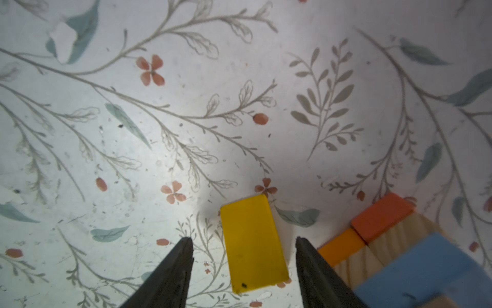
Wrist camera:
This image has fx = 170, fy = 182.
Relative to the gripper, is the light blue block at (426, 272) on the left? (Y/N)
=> N.
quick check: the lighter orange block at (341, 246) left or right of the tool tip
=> Right.
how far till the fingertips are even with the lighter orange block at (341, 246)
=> About 0.007 m.
